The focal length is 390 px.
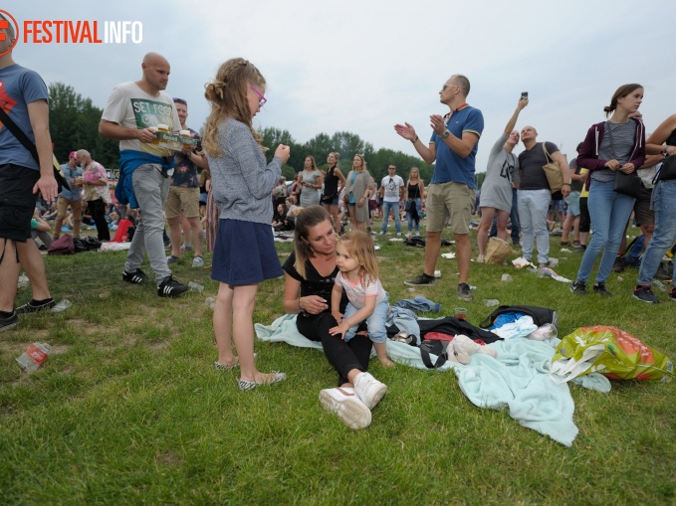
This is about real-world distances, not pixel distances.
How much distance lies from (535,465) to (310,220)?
195cm

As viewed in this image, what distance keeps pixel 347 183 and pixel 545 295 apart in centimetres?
636

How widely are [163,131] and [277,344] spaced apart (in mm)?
2559

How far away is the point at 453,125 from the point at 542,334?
2667 millimetres

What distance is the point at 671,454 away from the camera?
5.93 ft

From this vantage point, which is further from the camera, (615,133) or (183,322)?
(615,133)

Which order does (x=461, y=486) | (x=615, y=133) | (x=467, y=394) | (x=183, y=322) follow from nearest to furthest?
(x=461, y=486)
(x=467, y=394)
(x=183, y=322)
(x=615, y=133)

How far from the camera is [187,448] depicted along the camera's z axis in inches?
72.1

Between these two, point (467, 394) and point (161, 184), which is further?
point (161, 184)

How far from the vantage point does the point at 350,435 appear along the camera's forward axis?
1939 millimetres

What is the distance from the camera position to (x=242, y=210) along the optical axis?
7.90 ft

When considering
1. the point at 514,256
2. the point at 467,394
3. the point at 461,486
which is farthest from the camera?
the point at 514,256

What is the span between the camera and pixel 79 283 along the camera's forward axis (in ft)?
16.3

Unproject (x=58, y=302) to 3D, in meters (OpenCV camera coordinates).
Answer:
(-2.85, 0.51, 3.99)

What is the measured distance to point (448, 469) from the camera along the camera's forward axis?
67.6 inches

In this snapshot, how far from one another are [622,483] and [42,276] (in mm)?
4612

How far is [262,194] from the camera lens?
243 cm

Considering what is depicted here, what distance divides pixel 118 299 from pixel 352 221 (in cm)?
688

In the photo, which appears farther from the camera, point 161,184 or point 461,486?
point 161,184

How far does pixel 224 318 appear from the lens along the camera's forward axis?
262 centimetres

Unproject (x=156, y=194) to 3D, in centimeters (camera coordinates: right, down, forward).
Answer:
(-207, -67, 446)

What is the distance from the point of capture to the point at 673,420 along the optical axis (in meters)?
2.07

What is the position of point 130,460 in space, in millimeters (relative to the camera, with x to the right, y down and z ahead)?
(-924, 928, 1745)
